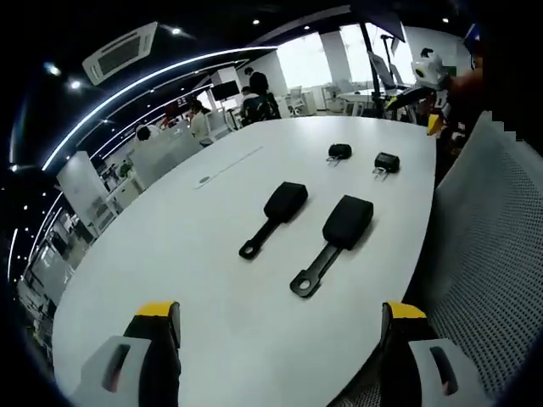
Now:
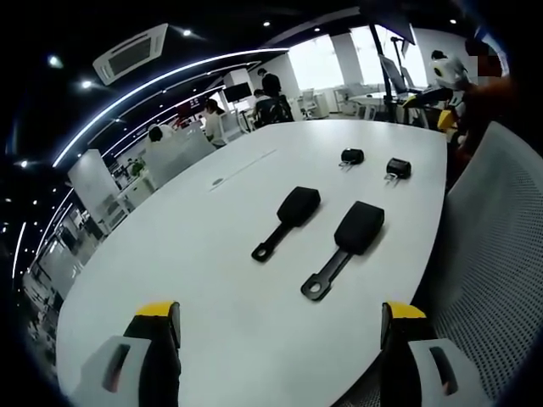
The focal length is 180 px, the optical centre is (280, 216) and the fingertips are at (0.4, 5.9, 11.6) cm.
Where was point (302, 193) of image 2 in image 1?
[289, 189]
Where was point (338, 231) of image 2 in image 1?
[326, 225]
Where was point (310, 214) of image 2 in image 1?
[297, 209]
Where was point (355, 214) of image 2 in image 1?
[344, 209]
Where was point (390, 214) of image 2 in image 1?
[379, 208]
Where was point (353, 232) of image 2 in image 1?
[342, 227]
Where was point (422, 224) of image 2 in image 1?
[411, 217]
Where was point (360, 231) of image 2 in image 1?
[349, 226]
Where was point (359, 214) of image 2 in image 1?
[347, 208]
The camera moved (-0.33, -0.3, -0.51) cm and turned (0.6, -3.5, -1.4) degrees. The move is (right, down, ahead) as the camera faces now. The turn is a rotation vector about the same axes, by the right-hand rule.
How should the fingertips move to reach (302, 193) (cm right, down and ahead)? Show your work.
Same point in image 1: (289, 189)
Lens distortion: small
Without the rotation = (289, 189) rotated by (-0.6, 3.5, 1.4) degrees = (301, 191)
Parallax in y = 191 - 193 = -2 px, too small to triangulate
Depth by eye ≈ 31.6 cm
Right of the camera = (x - centre x) * depth / focal length = (302 - 280) * 31.6 / 180 = 3.9 cm
Down from the camera = (y - centre y) * depth / focal length = (193 - 216) * 31.6 / 180 = -4.0 cm
From the fingertips = (right, down, depth) - fingertips = (3.9, -4.0, 31.6) - (0.4, 5.9, 11.6) = (3.5, -9.9, 20.0) cm
Between the fingers? no
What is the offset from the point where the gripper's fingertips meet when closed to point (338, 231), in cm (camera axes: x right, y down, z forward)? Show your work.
Same point in image 1: (326, 225)
Lens distortion: small
Without the rotation = (326, 225) rotated by (-0.6, 3.5, 1.4) degrees = (338, 228)
Parallax in y = 228 - 231 = -3 px, too small to triangulate
Depth by eye ≈ 23.7 cm
Right of the camera ≈ 7.9 cm
Down from the camera ≈ 2.0 cm
From the fingertips = (right, down, depth) - fingertips = (7.9, 2.0, 23.7) - (0.4, 5.9, 11.6) = (7.5, -3.9, 12.1) cm
Between the fingers? no
